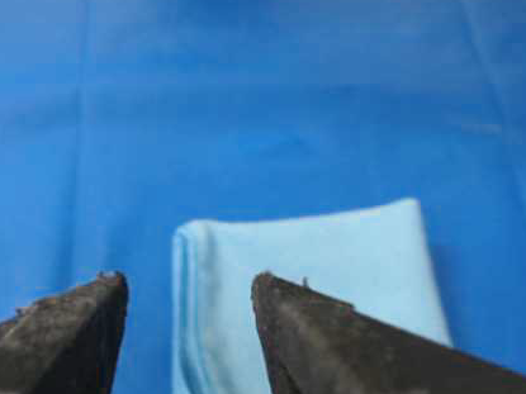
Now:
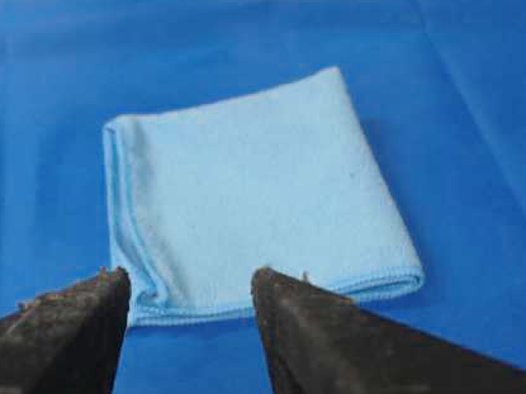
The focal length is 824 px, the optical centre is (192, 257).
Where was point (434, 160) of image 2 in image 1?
[499, 307]
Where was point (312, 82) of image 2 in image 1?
[388, 213]
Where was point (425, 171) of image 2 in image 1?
[489, 320]
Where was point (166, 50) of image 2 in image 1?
[243, 134]
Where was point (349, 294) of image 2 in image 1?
out of view
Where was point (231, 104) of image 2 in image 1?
[305, 224]
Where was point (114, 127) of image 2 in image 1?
[187, 234]
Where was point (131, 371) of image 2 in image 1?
out of view
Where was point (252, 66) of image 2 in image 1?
[328, 166]
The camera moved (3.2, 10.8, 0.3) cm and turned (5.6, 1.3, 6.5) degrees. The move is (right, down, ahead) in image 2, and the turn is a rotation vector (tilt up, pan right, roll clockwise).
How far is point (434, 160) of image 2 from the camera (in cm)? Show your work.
Same point in image 1: (499, 307)
Lens distortion: small
Corrected for the turn = (499, 307) rotated by (-5.6, -1.3, -6.5) degrees = (489, 353)
Disparity in y = 353 - 160 = 193 px
Pixels from centre = 353 - 257 = 96 px
Depth = (focal length * move down - pixels from centre * move ahead) / disparity = (824 * 10.8 - 96 * 0.3) / 193 = (8899.2 - 28.8) / 193 = 8870.4 / 193 = 46.0 cm
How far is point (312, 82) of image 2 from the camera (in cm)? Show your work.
Same point in image 1: (388, 213)
Lens distortion: small
Corrected for the turn = (388, 213) rotated by (-5.6, -1.3, -6.5) degrees = (366, 273)
Disparity in y = 273 - 82 = 191 px
Pixels from centre = 273 - 257 = 16 px
Depth = (focal length * move down - pixels from centre * move ahead) / disparity = (824 * 10.8 - 16 * 0.3) / 191 = (8899.2 - 4.8) / 191 = 8894.4 / 191 = 46.6 cm
